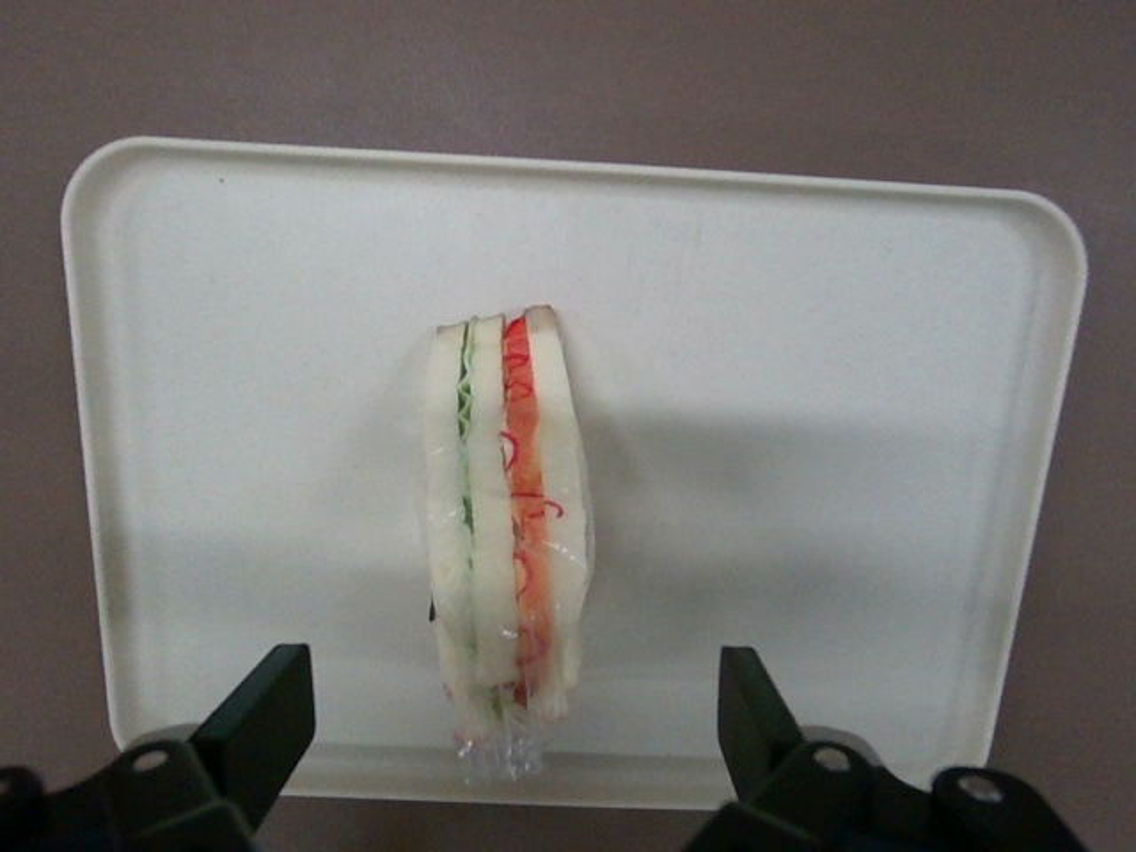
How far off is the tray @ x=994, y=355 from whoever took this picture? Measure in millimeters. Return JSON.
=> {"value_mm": 270}
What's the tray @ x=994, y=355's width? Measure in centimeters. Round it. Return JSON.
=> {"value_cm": 27}
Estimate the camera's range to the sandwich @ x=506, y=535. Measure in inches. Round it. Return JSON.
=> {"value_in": 9}
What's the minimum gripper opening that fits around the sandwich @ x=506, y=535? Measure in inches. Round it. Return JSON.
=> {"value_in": 2}
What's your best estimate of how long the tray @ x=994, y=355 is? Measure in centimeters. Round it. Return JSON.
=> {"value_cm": 38}
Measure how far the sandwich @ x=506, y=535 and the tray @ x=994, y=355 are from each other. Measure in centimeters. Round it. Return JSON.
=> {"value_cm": 20}
